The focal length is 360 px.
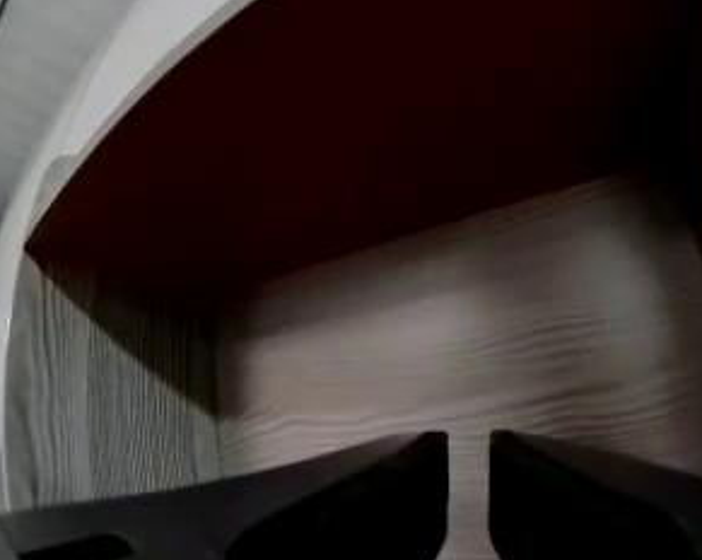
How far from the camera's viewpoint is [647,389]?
0.356 ft

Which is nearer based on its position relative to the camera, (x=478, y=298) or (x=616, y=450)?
(x=616, y=450)

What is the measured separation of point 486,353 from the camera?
15.3 cm

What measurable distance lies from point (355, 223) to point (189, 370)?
6.37 inches

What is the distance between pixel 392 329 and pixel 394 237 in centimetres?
4.8

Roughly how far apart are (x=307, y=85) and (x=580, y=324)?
0.13 m

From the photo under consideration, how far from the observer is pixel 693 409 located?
0.314 feet

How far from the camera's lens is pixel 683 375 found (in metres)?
0.10

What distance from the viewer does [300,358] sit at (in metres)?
0.22

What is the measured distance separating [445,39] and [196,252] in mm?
162

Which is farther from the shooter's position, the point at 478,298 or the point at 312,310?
the point at 312,310

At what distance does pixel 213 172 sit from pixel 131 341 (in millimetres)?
149

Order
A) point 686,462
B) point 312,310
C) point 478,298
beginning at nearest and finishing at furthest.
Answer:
point 686,462 → point 478,298 → point 312,310

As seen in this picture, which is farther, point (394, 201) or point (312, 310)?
point (312, 310)

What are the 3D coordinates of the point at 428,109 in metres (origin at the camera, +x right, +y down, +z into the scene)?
(0.021, -0.051, 0.101)

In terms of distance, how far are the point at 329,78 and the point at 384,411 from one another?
0.488 ft

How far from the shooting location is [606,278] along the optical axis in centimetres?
12.6

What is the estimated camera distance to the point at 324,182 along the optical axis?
139 millimetres

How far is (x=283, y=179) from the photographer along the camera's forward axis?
5.36 inches

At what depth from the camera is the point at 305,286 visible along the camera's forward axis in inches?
8.93

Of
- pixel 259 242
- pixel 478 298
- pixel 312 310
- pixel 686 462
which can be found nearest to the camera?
pixel 686 462

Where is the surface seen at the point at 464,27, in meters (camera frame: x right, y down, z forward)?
(0.024, -0.060, 0.072)

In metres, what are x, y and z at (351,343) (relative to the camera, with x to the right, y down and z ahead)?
(-0.001, 0.034, 0.199)
